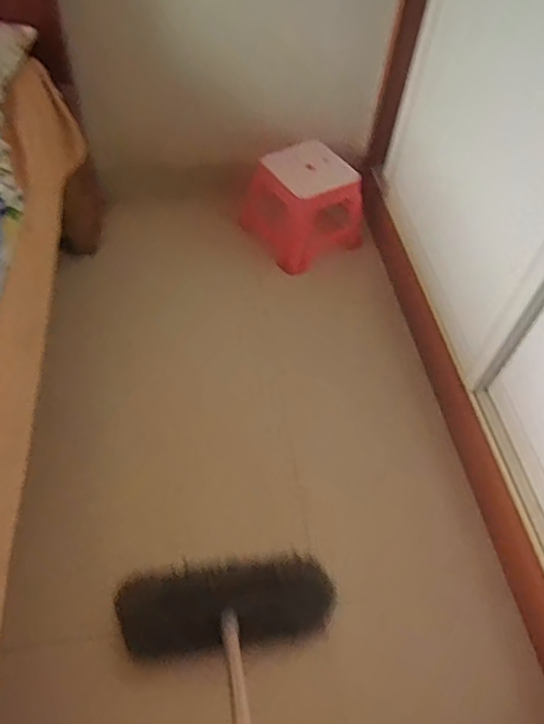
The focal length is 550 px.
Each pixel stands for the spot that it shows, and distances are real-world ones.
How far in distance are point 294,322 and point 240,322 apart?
188 millimetres

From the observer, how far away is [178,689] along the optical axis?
41.94 inches

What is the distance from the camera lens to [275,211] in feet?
5.815

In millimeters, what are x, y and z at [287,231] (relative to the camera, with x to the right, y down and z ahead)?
(51, -415, 1765)

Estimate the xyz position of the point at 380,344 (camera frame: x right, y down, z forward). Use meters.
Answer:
(0.332, -0.054, 1.705)

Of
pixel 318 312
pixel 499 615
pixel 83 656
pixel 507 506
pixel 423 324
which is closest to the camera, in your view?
pixel 83 656

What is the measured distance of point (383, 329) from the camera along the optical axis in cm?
170.6

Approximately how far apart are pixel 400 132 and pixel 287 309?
646 mm

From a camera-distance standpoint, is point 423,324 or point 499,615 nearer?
point 499,615

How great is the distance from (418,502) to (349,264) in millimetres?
771

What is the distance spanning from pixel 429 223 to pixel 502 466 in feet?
2.137

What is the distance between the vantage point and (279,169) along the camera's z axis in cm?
168.1

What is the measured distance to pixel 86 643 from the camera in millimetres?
1044

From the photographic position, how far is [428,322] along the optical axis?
5.081ft

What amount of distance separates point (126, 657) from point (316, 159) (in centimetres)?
139.3

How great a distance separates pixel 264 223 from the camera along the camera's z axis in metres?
1.838

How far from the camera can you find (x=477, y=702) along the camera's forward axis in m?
1.240

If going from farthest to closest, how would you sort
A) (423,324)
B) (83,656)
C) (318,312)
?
(318,312) → (423,324) → (83,656)

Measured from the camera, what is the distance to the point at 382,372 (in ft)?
5.531

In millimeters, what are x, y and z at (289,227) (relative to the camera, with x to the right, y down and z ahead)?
(56, -425, 1750)

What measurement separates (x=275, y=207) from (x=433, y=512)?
1.031 m

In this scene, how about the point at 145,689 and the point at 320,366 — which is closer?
the point at 145,689

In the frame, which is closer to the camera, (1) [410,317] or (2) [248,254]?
(1) [410,317]
